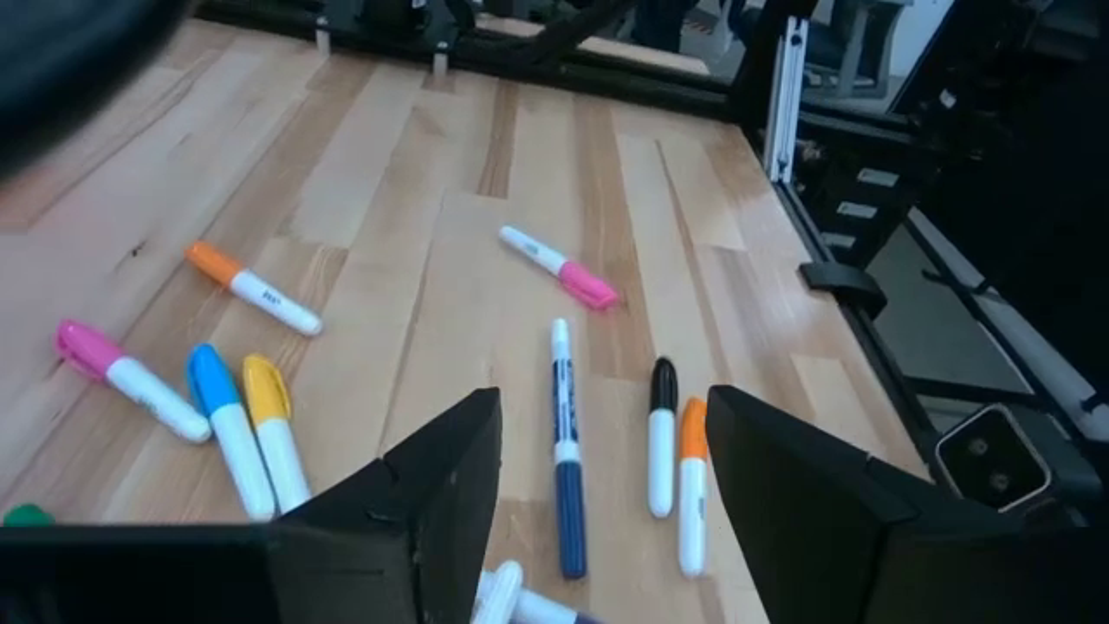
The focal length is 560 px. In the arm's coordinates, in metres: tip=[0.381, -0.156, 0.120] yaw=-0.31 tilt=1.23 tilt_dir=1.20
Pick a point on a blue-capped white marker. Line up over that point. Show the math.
Blue-capped white marker: pixel (567, 455)
Where the gripper would land: below the picture
Gap right in the picture ≈ 0.013 m
Gap up in the picture ≈ 0.074 m
Picture right, in the arm's axes = (cos(yaw), sin(yaw)) = (cos(-0.31), sin(-0.31)) = (0.952, -0.305)
Picture up, in the arm's axes = (-sin(yaw), cos(yaw)) = (0.305, 0.952)
Move = gap right · picture right + gap up · picture up = 0.013 · (0.952, -0.305) + 0.074 · (0.305, 0.952) = (0.035, 0.066) m
Goal = tip + move = (0.381, -0.156) + (0.035, 0.066) = (0.416, -0.090) m
Length of the move = √(0.035² + 0.066²) = 0.075 m
Lined up before the move (within 0.02 m)? 0.075 ≥ 0.02, so no
